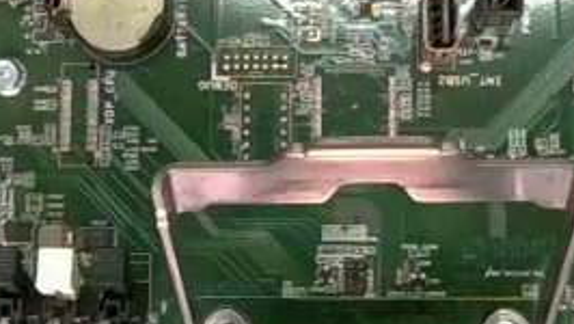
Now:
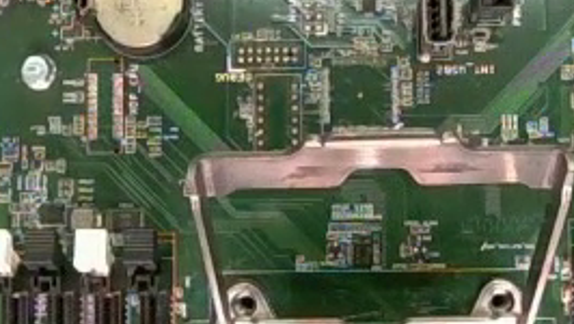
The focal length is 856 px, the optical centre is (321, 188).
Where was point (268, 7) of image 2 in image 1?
[257, 10]
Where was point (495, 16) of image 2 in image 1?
[502, 22]
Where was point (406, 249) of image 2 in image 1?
[403, 275]
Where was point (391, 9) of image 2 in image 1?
[390, 14]
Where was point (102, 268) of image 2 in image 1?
[68, 291]
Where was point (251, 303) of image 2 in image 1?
out of view
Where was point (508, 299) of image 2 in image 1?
out of view
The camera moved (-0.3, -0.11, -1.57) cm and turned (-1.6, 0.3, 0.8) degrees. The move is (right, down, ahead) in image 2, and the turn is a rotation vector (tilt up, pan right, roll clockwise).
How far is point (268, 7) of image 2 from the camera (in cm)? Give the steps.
Match in image 1: (257, 10)
Lens distortion: small
With the camera's turn undone = (257, 10) rotated by (1.6, -0.3, -0.8) degrees = (249, -14)
Disparity in y = -14 - 7 = -21 px
Pixels from centre = -14 - 188 = -202 px
Depth = (focal length · move down - pixels from centre · move ahead) / disparity = (856 · (-0.11) - (-202) · (-1.57)) / (-21) = (-94.16 - 317.14) / (-21) = -411.3 / (-21) = 19.6 cm
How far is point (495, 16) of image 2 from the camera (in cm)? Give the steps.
Match in image 1: (502, 22)
Lens distortion: small
With the camera's turn undone = (502, 22) rotated by (1.6, -0.3, -0.8) degrees = (496, -5)
Disparity in y = -5 - 16 = -21 px
Pixels from centre = -5 - 188 = -193 px
Depth = (focal length · move down - pixels from centre · move ahead) / disparity = (856 · (-0.11) - (-193) · (-1.57)) / (-21) = (-94.16 - 303.01) / (-21) = -397.17 / (-21) = 18.9 cm
